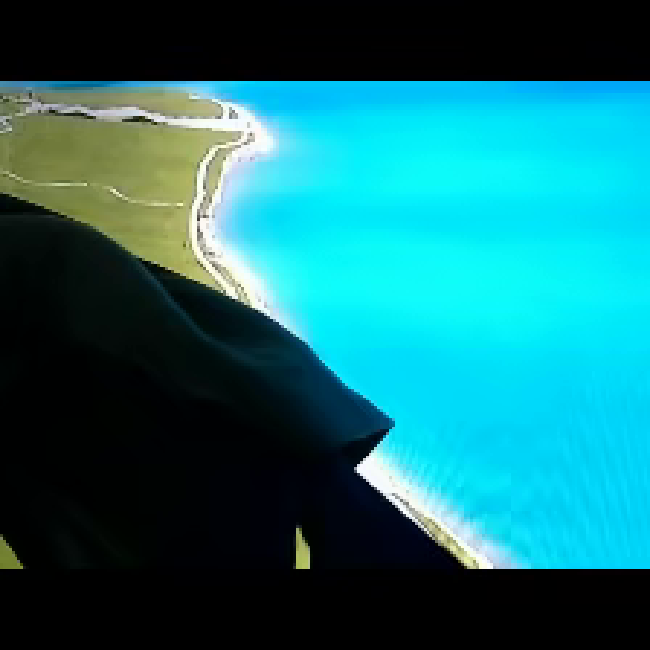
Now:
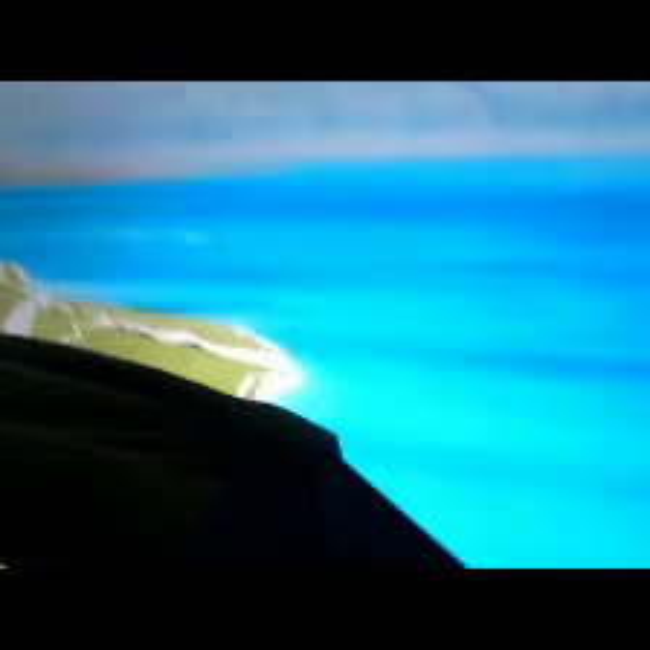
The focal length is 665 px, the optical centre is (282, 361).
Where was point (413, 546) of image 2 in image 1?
on the gripper
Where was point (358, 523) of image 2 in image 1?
on the gripper
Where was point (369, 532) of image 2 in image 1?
on the gripper
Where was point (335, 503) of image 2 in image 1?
on the gripper
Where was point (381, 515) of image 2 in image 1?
on the gripper
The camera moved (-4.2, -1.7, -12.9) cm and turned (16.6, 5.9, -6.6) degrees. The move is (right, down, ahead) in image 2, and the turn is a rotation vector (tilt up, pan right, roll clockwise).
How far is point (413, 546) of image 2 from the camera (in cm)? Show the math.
Same point in image 1: it moves with the camera, so can't triangulate
Estimated depth: about 10.9 cm
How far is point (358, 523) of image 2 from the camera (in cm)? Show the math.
Same point in image 1: it moves with the camera, so can't triangulate
Estimated depth: about 11.6 cm
